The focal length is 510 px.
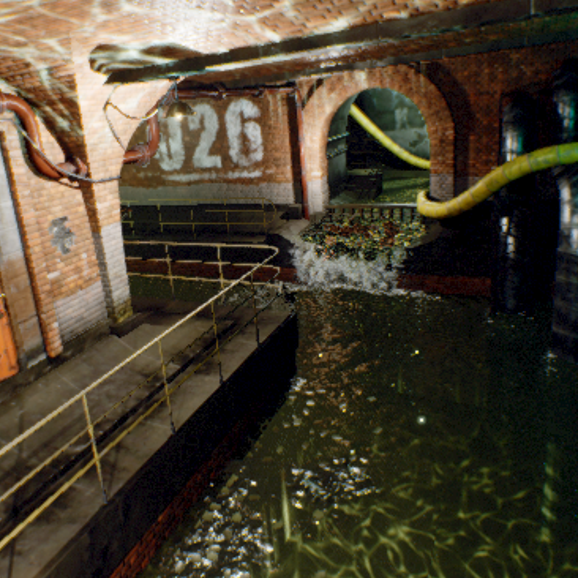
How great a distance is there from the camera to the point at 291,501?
1034 cm

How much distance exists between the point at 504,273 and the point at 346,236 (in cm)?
503

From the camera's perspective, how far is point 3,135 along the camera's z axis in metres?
5.87

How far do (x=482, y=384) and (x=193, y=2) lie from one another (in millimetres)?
12383

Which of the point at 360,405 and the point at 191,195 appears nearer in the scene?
the point at 360,405

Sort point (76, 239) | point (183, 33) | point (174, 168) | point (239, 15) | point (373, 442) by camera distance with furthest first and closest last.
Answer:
point (174, 168) > point (373, 442) > point (76, 239) > point (183, 33) > point (239, 15)

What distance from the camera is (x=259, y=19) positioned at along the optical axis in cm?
457

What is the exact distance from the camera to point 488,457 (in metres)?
13.3

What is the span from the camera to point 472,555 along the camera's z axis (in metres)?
11.2

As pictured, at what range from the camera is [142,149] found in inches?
327

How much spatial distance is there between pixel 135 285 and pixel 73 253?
33.7ft

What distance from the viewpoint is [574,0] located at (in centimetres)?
429

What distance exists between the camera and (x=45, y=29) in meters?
4.41

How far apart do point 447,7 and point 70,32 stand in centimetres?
354

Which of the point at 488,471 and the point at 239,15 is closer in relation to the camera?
the point at 239,15

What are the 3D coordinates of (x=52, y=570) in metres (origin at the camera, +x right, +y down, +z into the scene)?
(-2.16, 2.54, 4.53)

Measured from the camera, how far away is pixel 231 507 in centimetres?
794

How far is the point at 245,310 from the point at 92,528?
549cm

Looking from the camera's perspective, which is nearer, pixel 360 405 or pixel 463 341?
pixel 463 341

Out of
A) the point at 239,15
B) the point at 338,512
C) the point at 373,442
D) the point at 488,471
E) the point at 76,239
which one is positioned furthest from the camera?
the point at 373,442

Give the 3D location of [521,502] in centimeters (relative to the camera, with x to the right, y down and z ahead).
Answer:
(492, 457, 1223)

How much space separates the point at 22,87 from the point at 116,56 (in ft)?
5.06

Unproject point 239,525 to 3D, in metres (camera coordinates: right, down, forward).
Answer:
(-0.85, 3.67, 8.23)
